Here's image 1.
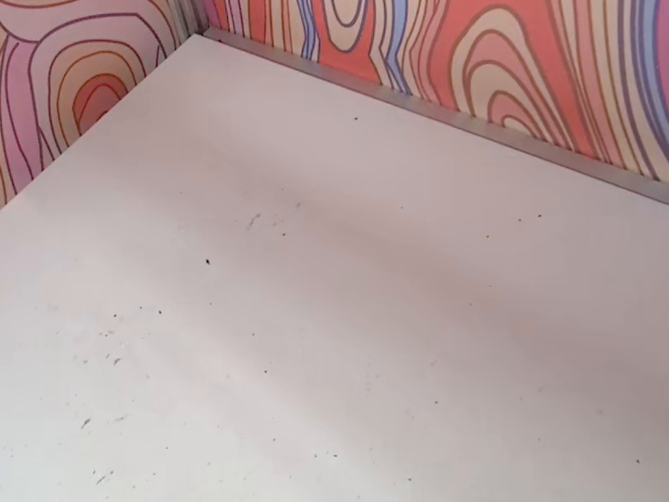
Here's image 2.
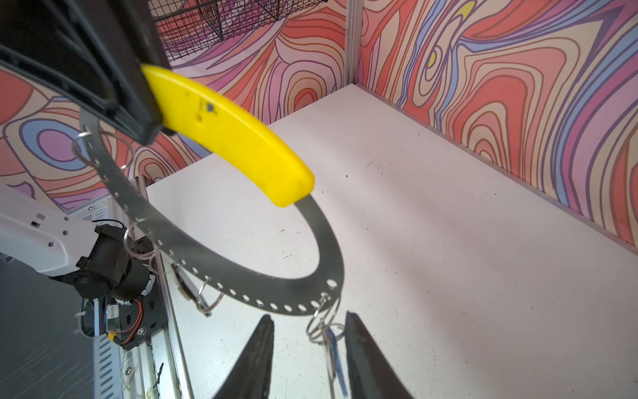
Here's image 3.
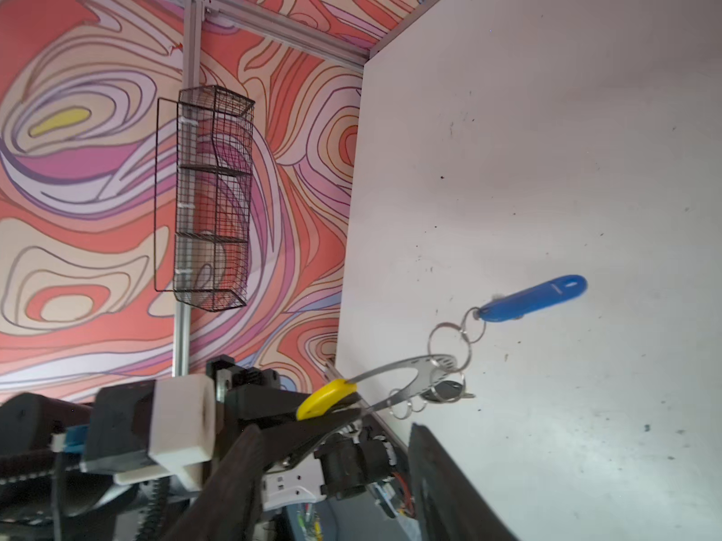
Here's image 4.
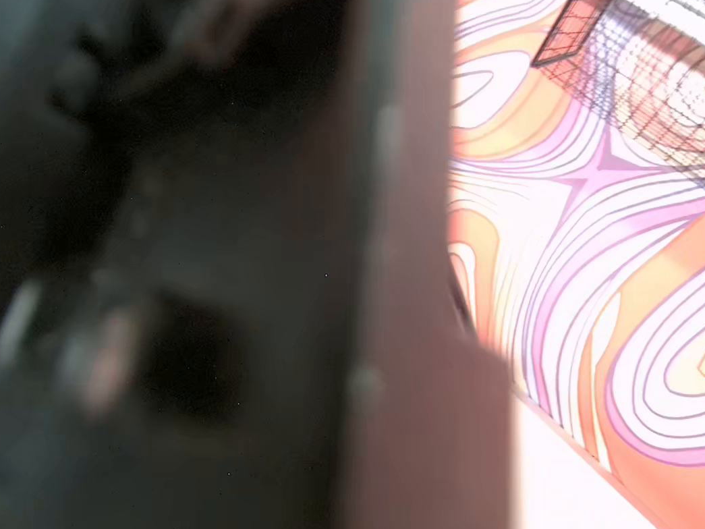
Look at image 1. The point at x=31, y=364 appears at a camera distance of 535 mm.
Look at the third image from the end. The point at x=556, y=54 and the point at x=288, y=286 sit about 589 mm from each other.
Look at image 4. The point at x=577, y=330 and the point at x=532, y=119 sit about 269 mm from each other.
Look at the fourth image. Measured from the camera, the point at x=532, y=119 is 549 mm away.
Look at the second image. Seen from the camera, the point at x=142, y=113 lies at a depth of 72 mm.
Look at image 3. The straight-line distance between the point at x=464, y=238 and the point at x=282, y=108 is 514 mm.
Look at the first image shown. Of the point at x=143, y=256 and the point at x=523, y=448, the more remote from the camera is the point at x=143, y=256.
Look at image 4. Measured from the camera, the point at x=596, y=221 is 544 mm away.
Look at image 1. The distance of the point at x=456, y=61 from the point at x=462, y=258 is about 218 mm.
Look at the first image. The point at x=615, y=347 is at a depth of 515 mm.
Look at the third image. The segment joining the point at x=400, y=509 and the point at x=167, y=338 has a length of 563 mm.
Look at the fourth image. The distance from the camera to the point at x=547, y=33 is 504 mm.
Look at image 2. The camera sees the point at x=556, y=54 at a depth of 385 mm.
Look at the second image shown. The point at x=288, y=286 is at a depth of 98 mm.
